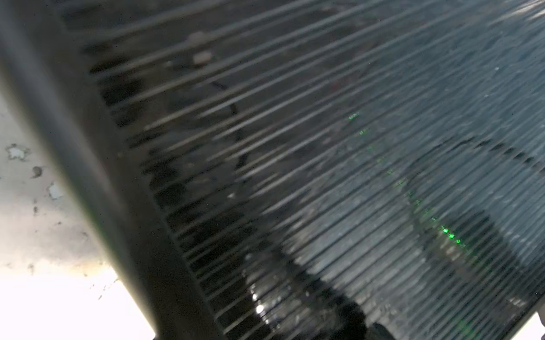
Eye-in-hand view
Which of the two, the spot at pixel (508, 334) or the ribbed lid at (360, 86), is further from the camera?
=> the spot at pixel (508, 334)
I'd like the distance from the camera to the spot at pixel (447, 119). Report lengths in inches.
=> 3.6 in
Say how far the ribbed lid at (360, 86) is from the spot at pixel (526, 153). Report lengths in inches.
=> 3.4 in
Estimate depth: the spot at pixel (526, 153). Report lengths in inches.
=> 4.5 in
Quick one: the spot at pixel (419, 126) or the spot at pixel (25, 307), which is farther out from the camera?
=> the spot at pixel (25, 307)
